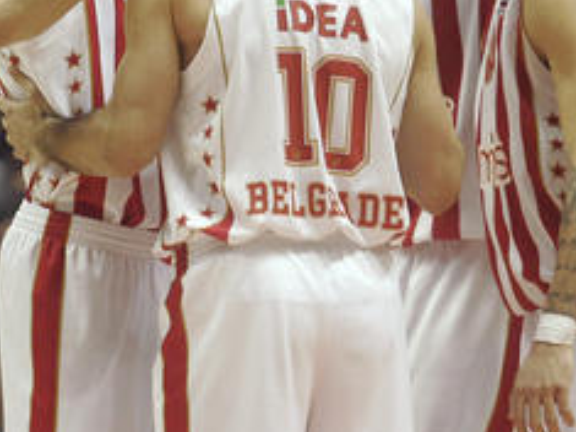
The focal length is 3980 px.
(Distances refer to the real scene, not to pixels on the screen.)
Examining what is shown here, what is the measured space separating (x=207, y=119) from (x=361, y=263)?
48 centimetres

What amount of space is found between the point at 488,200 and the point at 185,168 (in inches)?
44.0

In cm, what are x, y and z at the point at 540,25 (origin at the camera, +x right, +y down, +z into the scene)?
(59, -44, 928)

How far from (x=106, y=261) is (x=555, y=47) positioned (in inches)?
49.9

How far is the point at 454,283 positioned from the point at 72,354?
117cm

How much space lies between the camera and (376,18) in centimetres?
891

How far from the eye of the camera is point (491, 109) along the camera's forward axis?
9776 mm

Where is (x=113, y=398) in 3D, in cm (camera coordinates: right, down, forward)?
(-42, 44, 956)

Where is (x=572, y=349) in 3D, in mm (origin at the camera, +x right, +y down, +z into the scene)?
(645, 303, 9049)

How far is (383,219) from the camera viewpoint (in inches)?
353

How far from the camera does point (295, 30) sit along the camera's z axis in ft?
28.7

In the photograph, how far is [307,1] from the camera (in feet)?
28.8

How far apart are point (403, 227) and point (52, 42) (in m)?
1.12

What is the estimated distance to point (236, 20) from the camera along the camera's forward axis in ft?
28.6

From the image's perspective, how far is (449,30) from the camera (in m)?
10.6

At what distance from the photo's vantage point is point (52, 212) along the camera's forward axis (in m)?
9.73

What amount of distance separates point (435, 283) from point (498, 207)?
58 centimetres

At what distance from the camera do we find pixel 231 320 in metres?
8.62
